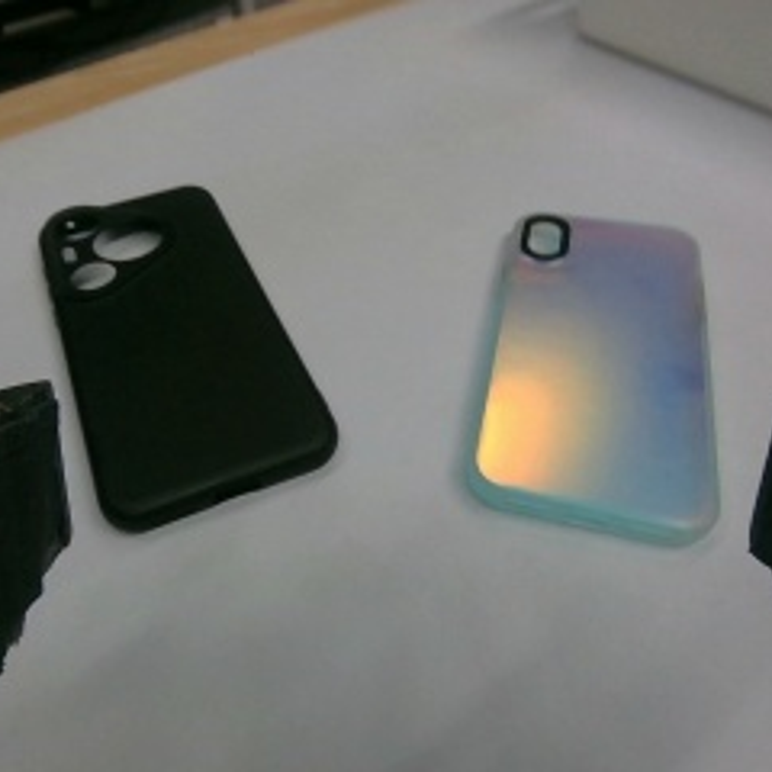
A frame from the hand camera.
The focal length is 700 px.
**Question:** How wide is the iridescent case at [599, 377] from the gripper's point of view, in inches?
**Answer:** Just about 3.1 in.

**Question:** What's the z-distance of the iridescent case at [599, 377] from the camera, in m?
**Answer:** Approximately 0.247 m.

